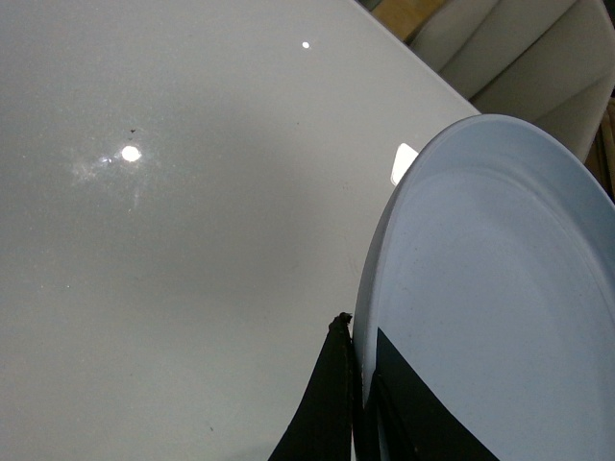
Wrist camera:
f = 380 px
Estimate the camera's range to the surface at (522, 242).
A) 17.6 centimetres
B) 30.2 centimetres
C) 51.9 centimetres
A
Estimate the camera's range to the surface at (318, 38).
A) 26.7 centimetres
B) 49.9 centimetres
B
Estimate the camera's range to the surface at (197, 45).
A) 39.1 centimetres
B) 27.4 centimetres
A
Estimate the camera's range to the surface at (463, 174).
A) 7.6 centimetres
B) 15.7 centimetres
B
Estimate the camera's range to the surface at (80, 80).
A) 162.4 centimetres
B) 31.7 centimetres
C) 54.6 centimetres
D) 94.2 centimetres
B
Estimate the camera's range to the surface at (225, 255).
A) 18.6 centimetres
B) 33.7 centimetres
B
